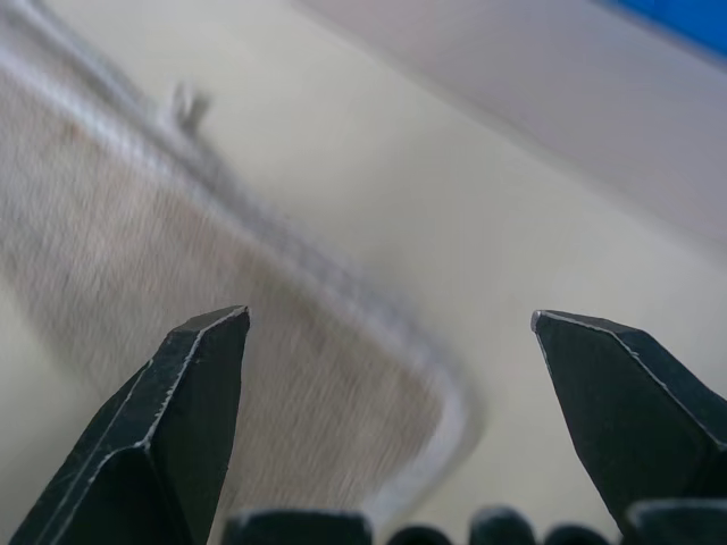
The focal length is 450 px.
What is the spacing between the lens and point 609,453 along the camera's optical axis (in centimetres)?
7.6

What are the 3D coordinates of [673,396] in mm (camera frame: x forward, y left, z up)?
(62, -44, -18)

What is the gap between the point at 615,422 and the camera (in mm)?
74

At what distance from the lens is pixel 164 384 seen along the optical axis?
64 millimetres

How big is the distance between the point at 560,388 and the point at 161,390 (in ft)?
0.249

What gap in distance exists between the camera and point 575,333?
8.7cm

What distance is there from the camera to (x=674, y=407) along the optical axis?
0.062 meters

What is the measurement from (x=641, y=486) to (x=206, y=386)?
69 millimetres

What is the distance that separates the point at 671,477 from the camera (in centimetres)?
6.2

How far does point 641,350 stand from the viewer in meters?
0.071

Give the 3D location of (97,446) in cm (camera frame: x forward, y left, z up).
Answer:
(5.6, 3.3, -2.2)

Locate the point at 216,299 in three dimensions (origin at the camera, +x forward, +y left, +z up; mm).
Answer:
(185, 59, -11)

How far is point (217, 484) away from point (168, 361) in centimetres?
2.4

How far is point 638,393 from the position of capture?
68 mm

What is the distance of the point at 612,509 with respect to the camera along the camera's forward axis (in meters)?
0.075

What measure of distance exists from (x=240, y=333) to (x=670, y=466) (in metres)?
0.078
